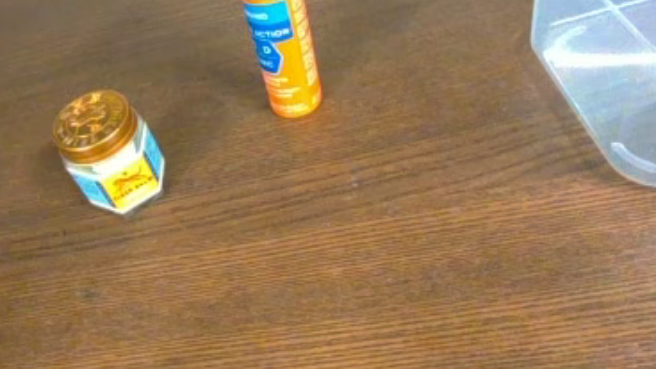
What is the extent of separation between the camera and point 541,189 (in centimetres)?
25.9

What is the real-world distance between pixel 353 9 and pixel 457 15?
0.199 feet

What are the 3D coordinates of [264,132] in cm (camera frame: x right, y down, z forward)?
(-3.4, -2.7, 30.5)

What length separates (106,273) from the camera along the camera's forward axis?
26.0 cm

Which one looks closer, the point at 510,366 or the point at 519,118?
the point at 510,366

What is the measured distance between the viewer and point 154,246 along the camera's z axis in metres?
0.266

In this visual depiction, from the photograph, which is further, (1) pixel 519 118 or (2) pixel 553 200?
(1) pixel 519 118

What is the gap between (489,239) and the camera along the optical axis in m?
0.246

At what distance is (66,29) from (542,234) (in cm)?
34.6

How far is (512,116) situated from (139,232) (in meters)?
0.185

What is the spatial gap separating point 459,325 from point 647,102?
0.335 ft

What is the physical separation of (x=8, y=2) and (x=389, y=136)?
1.177ft

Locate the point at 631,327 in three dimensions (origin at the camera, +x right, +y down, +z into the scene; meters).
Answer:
(0.104, 0.050, 0.216)

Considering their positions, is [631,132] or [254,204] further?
[254,204]

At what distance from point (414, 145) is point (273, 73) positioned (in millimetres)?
76

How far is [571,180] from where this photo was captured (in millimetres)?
260

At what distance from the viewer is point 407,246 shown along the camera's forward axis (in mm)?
249

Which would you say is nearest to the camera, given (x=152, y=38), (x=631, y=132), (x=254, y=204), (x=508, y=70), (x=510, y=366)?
(x=510, y=366)

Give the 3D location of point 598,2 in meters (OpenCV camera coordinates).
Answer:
(0.093, -0.063, 0.221)

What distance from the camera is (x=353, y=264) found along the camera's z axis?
0.807ft

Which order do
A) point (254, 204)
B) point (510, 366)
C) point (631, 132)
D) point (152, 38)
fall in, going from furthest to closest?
point (152, 38), point (254, 204), point (631, 132), point (510, 366)

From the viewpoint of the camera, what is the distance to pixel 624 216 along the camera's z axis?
246mm

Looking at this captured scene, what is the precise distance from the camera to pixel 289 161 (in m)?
0.289
